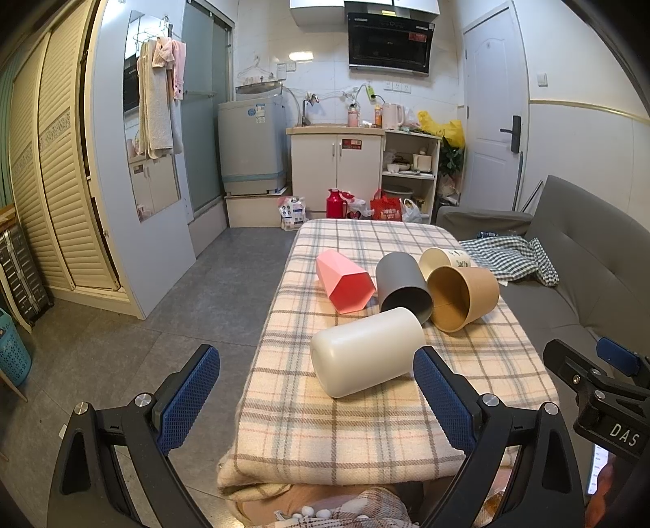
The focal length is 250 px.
**With pixel x growing to the right, is the x of the brown paper cup at (479, 292) minus the x of the red-pink hexagonal cup at (348, 284) negative or positive?**
Positive.

**Which side of the image, left or right, is nearer to the brown paper cup at (479, 292)?**
Right.

